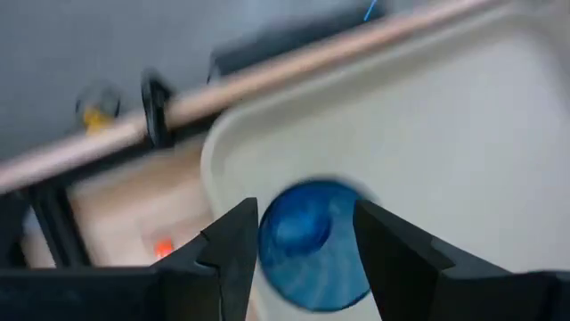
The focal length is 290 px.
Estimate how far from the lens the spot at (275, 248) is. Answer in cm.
The spot at (275, 248) sits 29.7 cm from the camera.
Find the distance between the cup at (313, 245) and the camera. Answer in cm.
The estimated depth of the cup at (313, 245) from the camera is 30.4 cm.
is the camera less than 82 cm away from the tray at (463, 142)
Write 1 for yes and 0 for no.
1
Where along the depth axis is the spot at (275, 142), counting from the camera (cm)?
The camera is separated from the spot at (275, 142) by 31.1 cm.
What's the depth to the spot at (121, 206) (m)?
From where the picture was taken, the spot at (121, 206) is about 0.291 m away.
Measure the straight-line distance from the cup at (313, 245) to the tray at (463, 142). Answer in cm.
The tray at (463, 142) lies at a distance from the cup at (313, 245) of about 21.1 cm.
